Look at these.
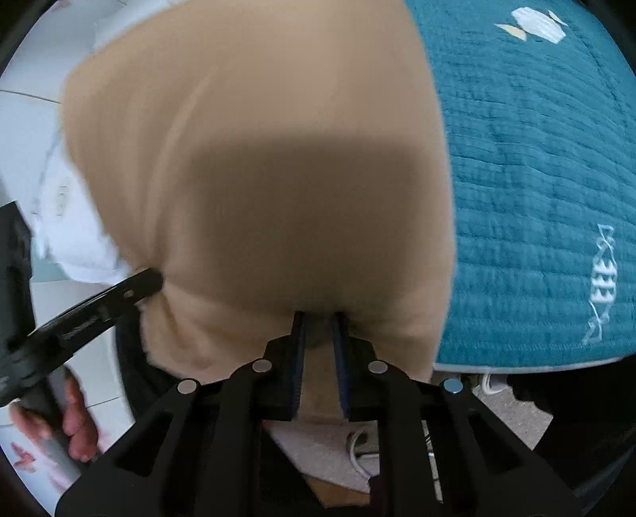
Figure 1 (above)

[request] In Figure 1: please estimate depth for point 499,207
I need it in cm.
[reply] Approximately 9.9 centimetres.
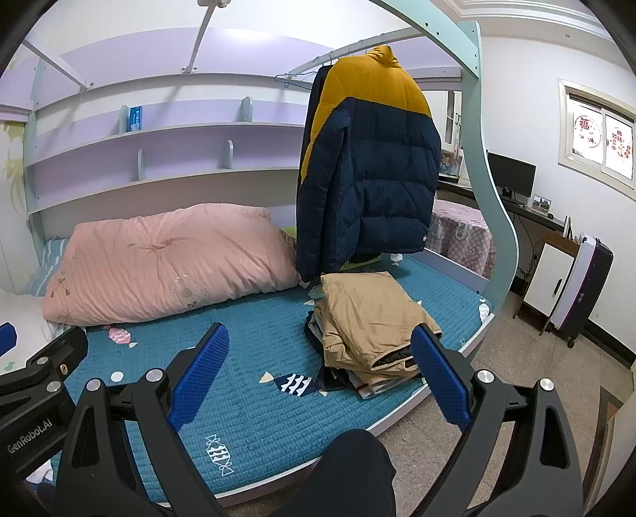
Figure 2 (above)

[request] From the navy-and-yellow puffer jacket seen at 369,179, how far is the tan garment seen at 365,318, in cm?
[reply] Approximately 46.1 centimetres.
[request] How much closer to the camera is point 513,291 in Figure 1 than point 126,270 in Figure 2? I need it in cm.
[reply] 48.1 centimetres.
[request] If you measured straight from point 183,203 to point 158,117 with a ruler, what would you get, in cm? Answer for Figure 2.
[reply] Approximately 47.3 centimetres.
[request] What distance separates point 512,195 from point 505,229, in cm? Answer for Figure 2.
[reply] Approximately 175.5 centimetres.
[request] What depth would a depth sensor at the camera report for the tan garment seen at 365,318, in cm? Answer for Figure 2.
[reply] Approximately 53.9 centimetres.
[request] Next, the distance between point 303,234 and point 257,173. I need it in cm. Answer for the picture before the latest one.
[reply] Approximately 3.5 centimetres.
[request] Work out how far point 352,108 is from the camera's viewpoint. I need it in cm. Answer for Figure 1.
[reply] Approximately 9.2 centimetres.
